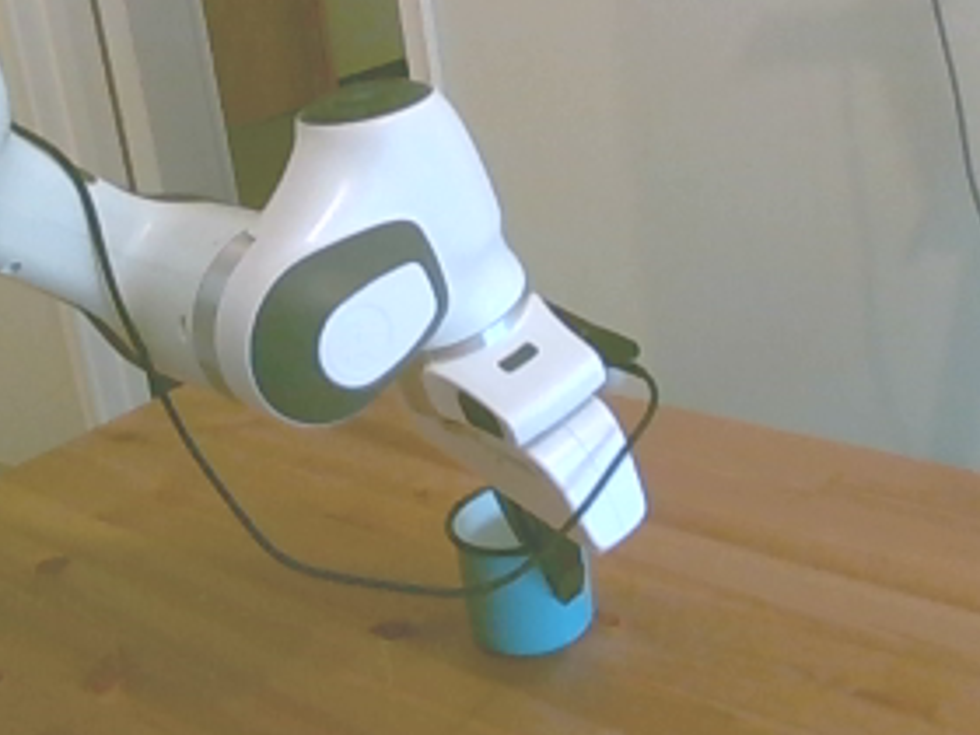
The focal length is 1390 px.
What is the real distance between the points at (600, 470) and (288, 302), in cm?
18.8
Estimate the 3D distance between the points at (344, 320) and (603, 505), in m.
0.174
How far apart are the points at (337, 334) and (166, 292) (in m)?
0.103
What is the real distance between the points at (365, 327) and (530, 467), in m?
0.150
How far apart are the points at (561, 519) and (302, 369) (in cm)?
18.8
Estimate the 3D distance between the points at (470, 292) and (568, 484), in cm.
10.8
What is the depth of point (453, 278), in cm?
69.4
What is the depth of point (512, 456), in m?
0.750
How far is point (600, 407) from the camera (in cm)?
70.8
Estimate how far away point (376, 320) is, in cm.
64.3
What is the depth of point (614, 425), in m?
0.706
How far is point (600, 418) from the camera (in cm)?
70.5
